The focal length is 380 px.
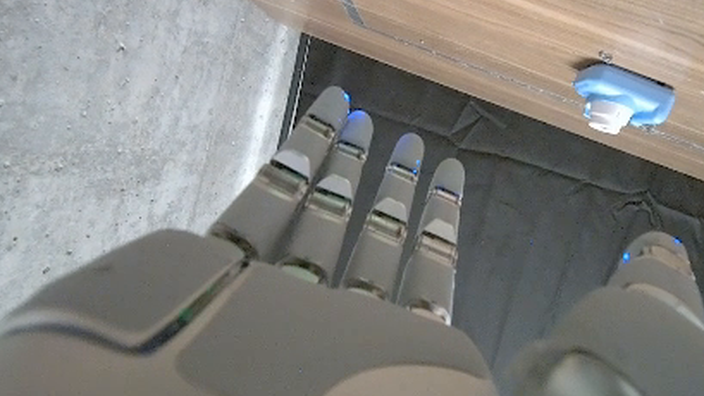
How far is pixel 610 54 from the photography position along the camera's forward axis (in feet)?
0.996

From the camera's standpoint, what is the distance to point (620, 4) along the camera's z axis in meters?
0.227

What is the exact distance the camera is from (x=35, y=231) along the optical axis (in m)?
0.448

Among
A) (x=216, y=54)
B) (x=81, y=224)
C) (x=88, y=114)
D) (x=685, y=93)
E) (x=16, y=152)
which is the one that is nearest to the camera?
(x=685, y=93)

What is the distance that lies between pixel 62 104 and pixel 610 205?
0.899m

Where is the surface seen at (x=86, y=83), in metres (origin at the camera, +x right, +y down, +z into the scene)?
(-0.283, -0.114, 0.449)

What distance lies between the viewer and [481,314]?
33.25 inches

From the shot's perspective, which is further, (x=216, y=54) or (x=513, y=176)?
(x=513, y=176)

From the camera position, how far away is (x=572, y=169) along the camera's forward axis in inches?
29.75

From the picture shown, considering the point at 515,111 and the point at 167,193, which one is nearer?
the point at 167,193

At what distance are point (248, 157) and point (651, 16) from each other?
794mm

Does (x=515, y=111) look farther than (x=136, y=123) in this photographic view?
Yes

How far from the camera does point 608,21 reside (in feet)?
0.835

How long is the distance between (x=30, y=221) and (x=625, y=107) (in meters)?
0.603

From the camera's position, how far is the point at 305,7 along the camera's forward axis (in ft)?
1.922

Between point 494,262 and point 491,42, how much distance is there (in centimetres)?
54.1

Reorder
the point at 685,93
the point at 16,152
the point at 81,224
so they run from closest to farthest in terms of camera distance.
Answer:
the point at 685,93 → the point at 16,152 → the point at 81,224

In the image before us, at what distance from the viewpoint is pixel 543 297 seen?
0.804 metres

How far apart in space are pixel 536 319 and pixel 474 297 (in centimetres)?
14.4

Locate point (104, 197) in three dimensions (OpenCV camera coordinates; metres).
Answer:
(-0.311, 0.000, 0.524)

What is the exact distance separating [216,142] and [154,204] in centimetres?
16.5

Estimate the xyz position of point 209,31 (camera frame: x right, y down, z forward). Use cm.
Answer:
(-21.4, -23.4, 61.7)

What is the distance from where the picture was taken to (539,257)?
79.5cm
